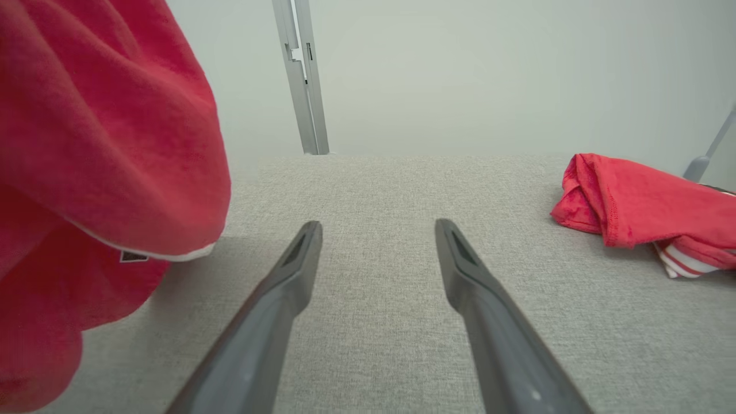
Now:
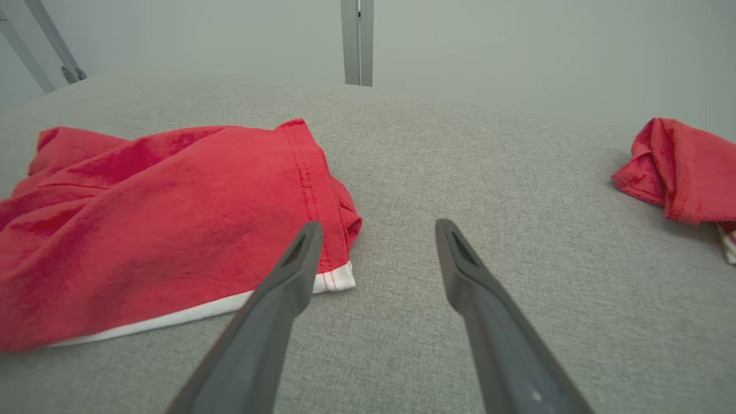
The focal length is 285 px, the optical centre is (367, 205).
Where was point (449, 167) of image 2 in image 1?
[403, 228]
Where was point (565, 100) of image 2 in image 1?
[504, 139]
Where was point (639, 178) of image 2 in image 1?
[574, 212]
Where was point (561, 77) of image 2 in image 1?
[496, 121]
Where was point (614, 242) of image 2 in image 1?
[563, 278]
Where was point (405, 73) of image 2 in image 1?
[358, 134]
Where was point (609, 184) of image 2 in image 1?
[550, 220]
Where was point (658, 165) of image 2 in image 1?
[588, 197]
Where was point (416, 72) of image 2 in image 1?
[367, 132]
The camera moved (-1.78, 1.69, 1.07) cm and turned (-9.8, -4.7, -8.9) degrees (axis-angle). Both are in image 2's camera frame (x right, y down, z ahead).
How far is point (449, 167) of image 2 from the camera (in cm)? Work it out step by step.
Match in image 1: (403, 228)
Lens distortion: small
Corrected for the turn = (403, 228) rotated by (9.8, 4.7, 8.9) degrees = (427, 186)
Disparity in x = 427 − 449 = -22 px
Pixels from centre = 427 − 367 = 60 px
Depth = (focal length × move right − pixels from centre × move ahead) / disparity = (285 × (-1.78) − 60 × 1.07) / (-22) = (-507.3 − 64.2) / (-22) = -571.5 / (-22) = 26.0 cm
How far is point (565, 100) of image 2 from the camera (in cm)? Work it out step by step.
Match in image 1: (504, 139)
Lens distortion: small
Corrected for the turn = (504, 139) rotated by (9.8, 4.7, 8.9) degrees = (556, 107)
Disparity in x = 556 − 565 = -9 px, too small to triangulate
Depth by eye ≈ 61.3 cm
